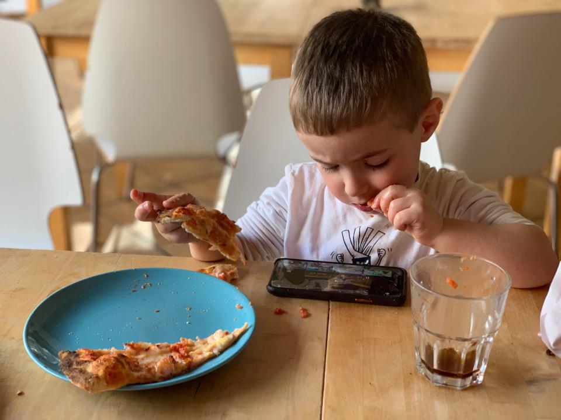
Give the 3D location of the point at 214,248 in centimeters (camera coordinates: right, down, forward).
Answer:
(-10, 6, 99)

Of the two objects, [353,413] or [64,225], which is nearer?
[353,413]

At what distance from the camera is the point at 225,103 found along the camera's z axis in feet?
7.01

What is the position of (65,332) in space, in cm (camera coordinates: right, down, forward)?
(-26, 15, 80)

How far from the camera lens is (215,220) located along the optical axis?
97 centimetres

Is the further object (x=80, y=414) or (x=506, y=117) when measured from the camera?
(x=506, y=117)

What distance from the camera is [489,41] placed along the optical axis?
181 centimetres

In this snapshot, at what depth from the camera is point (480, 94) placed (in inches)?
74.5

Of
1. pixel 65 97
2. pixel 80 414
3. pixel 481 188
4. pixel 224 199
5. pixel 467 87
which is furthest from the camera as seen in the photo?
pixel 65 97

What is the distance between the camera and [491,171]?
6.80 ft

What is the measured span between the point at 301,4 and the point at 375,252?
1655mm

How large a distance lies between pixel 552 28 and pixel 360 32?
110cm

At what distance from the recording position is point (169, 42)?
2037 mm

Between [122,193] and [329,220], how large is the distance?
1.98 m

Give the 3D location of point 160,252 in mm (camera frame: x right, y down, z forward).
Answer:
(-458, 165, 2555)

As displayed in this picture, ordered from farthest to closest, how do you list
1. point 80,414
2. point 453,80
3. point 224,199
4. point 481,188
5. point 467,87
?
point 453,80
point 467,87
point 224,199
point 481,188
point 80,414

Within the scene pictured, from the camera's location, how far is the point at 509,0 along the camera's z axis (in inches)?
104

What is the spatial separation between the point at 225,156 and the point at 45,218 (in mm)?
668

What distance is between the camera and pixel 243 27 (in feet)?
7.54

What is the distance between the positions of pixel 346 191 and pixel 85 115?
4.53 feet

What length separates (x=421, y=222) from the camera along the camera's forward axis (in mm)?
943

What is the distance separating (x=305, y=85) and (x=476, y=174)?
1233 millimetres

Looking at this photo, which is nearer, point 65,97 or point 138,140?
point 138,140
